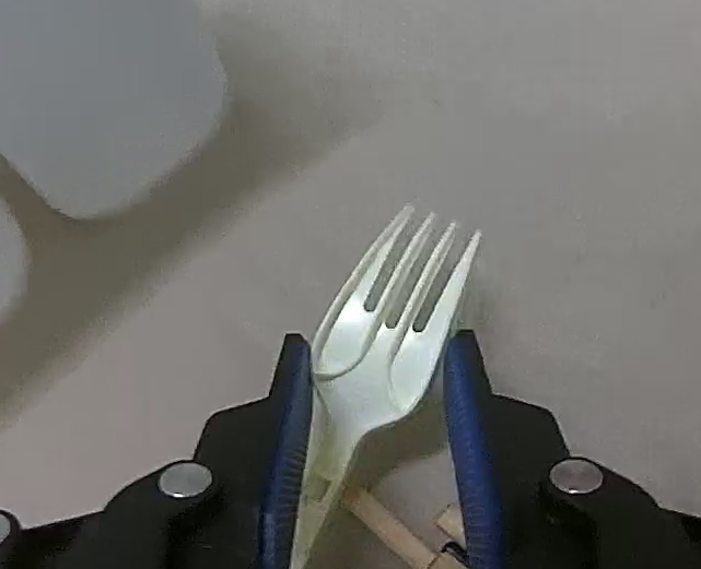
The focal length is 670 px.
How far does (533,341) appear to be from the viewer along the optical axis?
14.7 centimetres

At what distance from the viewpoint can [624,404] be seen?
13.7 cm

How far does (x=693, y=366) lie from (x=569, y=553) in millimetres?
84

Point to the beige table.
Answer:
(596,90)

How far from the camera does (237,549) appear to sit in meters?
0.07

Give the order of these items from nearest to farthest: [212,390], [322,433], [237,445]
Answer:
1. [237,445]
2. [322,433]
3. [212,390]

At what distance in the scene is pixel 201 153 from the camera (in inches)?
7.21

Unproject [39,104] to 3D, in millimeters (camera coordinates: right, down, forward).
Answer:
(-72, -39, 139)

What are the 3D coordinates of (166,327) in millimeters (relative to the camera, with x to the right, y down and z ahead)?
(-45, 11, 162)

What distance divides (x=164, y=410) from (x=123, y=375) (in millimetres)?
15

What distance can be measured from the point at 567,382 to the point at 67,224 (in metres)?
0.14

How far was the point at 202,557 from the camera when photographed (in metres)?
0.07

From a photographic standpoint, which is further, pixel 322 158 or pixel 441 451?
pixel 322 158

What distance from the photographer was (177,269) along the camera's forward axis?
169mm

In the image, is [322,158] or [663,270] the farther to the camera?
[322,158]

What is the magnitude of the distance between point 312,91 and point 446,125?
4.1 centimetres

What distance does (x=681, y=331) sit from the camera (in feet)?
0.46

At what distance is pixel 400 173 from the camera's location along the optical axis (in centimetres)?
17.1
